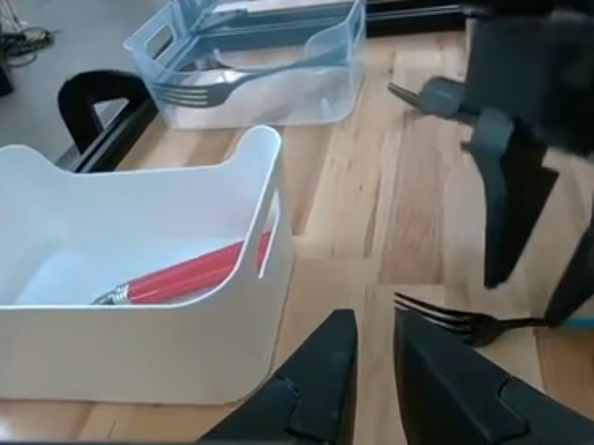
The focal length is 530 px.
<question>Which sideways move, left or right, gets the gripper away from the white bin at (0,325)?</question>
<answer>right</answer>
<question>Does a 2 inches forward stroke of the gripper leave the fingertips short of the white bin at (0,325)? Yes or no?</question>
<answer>Yes</answer>
